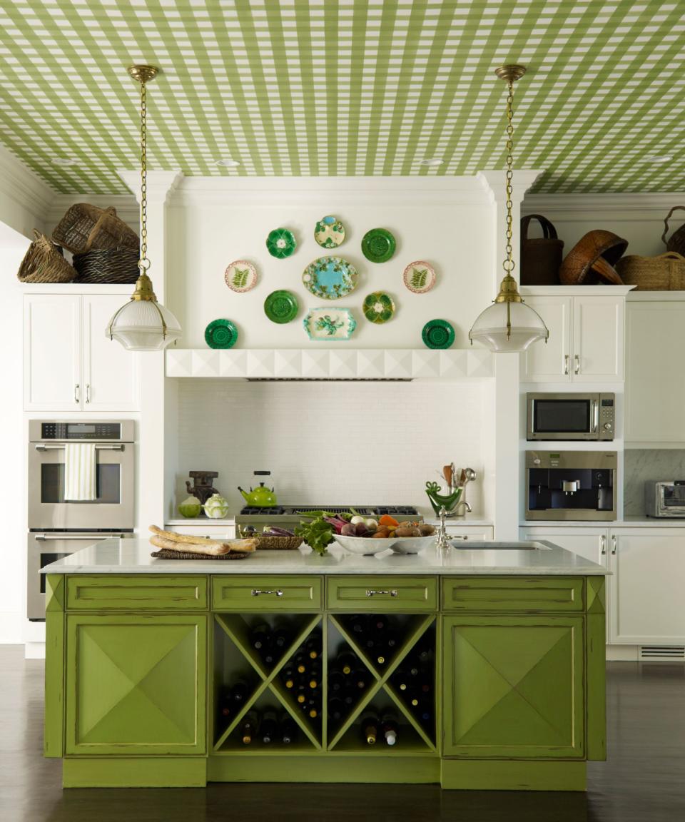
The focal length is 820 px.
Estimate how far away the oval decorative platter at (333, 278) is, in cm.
569.1
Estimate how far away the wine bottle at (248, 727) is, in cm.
359.0
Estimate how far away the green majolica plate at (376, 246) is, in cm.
569.9
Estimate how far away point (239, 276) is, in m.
5.707
